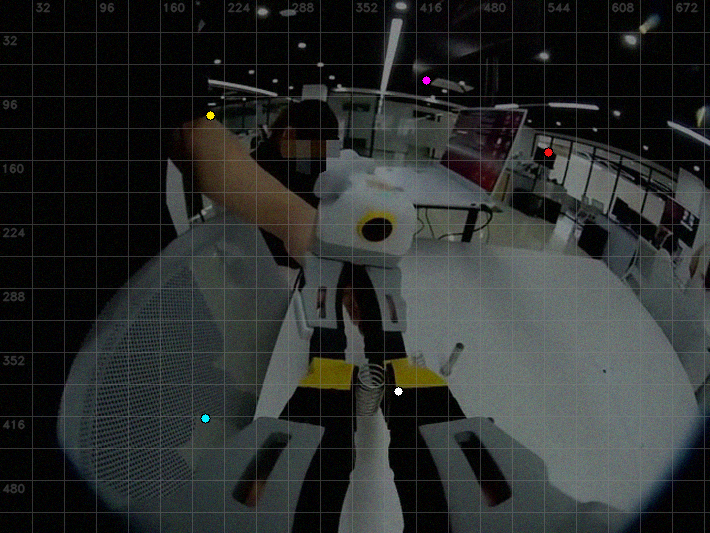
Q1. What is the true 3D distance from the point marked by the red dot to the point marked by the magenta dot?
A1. Approximately 305.3 cm

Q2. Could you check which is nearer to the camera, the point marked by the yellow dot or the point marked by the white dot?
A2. The point marked by the white dot

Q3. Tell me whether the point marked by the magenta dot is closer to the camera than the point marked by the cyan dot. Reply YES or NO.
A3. NO

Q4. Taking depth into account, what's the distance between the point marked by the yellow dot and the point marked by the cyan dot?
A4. Approximately 37.9 cm

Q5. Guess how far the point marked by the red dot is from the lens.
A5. Approximately 315.6 cm

